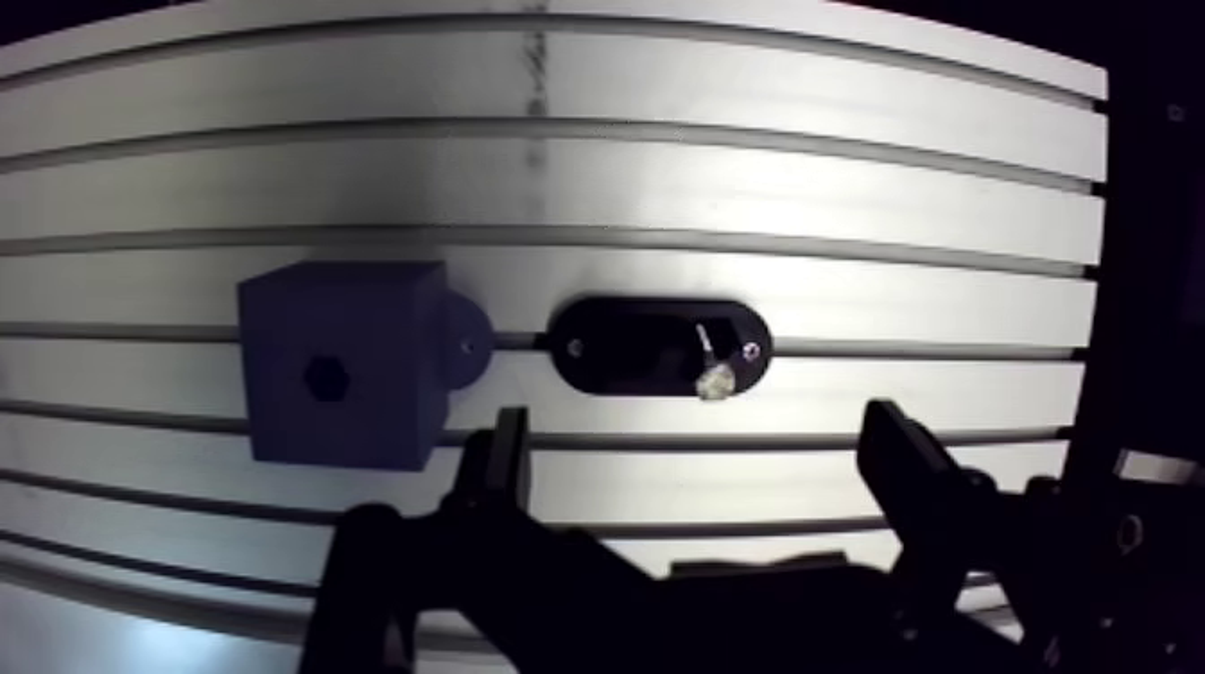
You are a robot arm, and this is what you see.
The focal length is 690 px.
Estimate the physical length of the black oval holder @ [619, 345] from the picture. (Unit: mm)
It's 109mm long.
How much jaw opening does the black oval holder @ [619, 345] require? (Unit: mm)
Close to 45mm.
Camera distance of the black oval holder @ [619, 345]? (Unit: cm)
Looks like 31.3cm.
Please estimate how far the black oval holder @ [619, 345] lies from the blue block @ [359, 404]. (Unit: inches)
Around 4.7in.
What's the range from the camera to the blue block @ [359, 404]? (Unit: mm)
Depth: 257mm.
